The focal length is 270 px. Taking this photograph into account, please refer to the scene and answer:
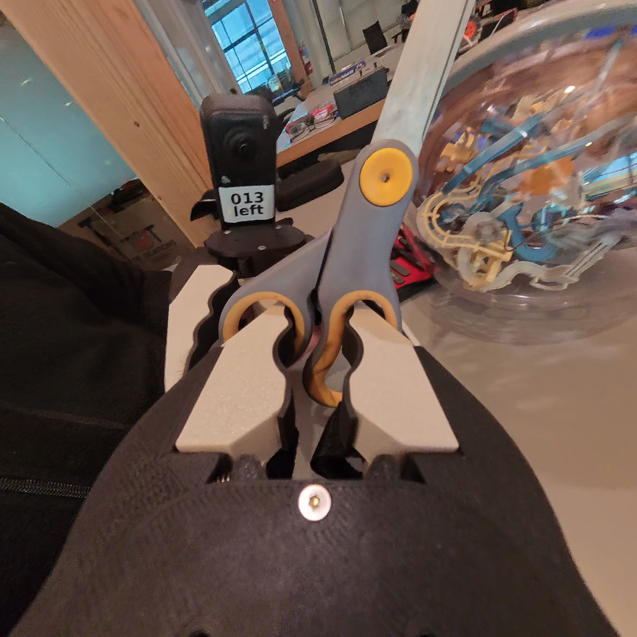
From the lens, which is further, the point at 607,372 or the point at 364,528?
the point at 607,372

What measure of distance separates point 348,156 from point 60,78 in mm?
656

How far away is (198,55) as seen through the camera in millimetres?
3936

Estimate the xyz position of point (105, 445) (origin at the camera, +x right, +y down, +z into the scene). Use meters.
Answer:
(-0.174, 0.104, 0.218)

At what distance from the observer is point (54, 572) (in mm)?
45

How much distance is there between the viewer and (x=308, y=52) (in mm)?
4405

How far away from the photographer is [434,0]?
0.067 meters

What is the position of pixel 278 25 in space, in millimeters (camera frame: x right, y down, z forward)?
(-565, -4170, 3806)

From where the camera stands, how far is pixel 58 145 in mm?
1963

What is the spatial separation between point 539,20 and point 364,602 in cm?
21.5

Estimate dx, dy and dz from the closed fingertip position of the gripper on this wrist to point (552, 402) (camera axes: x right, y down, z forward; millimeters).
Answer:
(166, 75, 38)

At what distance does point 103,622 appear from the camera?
0.121 ft

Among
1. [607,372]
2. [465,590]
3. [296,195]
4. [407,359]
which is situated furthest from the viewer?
[296,195]

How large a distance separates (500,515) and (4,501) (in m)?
0.284

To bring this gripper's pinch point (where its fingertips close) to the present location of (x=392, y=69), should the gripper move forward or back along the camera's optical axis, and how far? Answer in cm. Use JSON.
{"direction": "forward", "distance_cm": 79.9}

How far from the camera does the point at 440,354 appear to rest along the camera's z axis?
0.817 ft

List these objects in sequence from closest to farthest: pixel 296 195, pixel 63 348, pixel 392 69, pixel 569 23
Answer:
pixel 569 23 → pixel 63 348 → pixel 296 195 → pixel 392 69

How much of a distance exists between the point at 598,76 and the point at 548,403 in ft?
0.619

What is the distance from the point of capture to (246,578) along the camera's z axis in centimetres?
4.1

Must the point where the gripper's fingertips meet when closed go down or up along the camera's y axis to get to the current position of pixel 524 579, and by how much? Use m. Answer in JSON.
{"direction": "down", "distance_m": 0.055}

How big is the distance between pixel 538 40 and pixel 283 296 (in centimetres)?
17.1

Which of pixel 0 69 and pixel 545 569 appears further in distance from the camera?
pixel 0 69

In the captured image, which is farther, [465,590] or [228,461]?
[228,461]

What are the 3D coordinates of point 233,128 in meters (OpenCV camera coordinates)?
(-0.050, -0.112, 0.158)

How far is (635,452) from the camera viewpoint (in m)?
0.158

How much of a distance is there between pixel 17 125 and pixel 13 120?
0.036 meters

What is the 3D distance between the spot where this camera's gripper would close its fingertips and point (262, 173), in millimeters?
100
